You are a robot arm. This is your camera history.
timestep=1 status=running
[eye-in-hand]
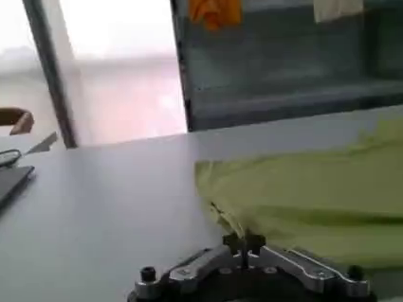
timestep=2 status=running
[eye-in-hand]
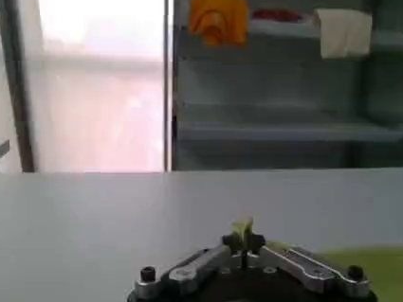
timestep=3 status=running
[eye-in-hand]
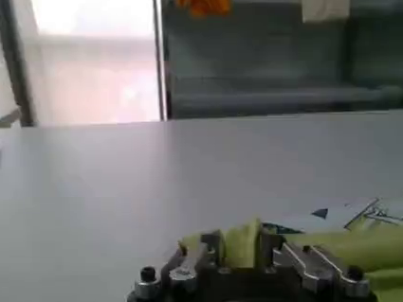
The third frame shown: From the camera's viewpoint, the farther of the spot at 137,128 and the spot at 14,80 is the spot at 14,80.
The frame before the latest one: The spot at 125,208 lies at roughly 0.42 metres from the camera.
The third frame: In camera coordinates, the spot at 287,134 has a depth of 0.53 metres.
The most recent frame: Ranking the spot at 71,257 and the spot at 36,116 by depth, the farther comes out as the spot at 36,116.
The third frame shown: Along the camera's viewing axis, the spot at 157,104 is 1.73 metres out.
